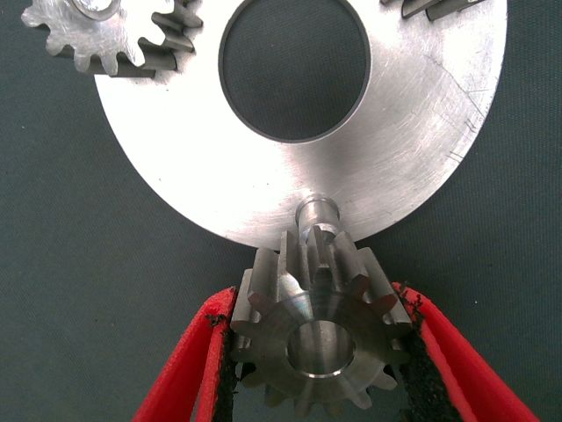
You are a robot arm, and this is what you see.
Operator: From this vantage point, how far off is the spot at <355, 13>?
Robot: about 10.7 centimetres
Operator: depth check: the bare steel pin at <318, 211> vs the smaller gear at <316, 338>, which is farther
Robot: the bare steel pin
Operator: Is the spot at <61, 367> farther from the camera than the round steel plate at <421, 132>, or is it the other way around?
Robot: the spot at <61, 367>
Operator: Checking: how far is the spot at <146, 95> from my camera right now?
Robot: about 11.5 centimetres
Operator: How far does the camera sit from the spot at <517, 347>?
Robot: about 15.8 centimetres
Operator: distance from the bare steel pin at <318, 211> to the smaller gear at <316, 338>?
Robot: about 4.8 centimetres
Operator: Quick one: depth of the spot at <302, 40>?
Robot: about 11.3 centimetres
